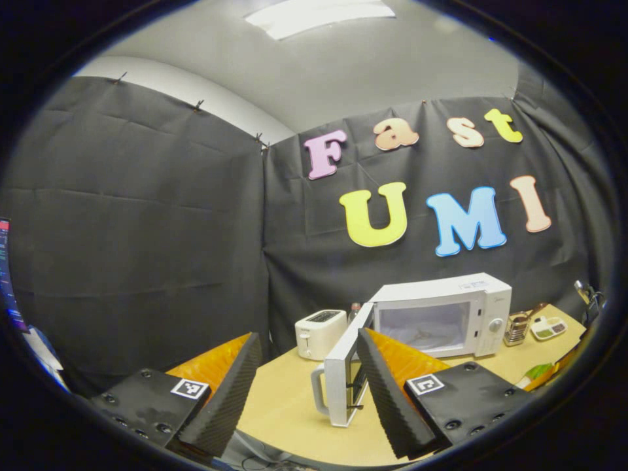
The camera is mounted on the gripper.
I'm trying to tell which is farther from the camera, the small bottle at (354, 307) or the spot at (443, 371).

The small bottle at (354, 307) is further away.

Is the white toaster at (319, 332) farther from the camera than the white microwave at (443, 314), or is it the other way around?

The white toaster is the more distant one.

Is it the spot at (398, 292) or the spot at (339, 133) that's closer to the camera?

Should be the spot at (398, 292).

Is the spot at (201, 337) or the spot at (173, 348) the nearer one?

Looks like the spot at (173, 348).

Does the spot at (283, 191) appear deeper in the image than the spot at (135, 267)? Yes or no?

Yes.

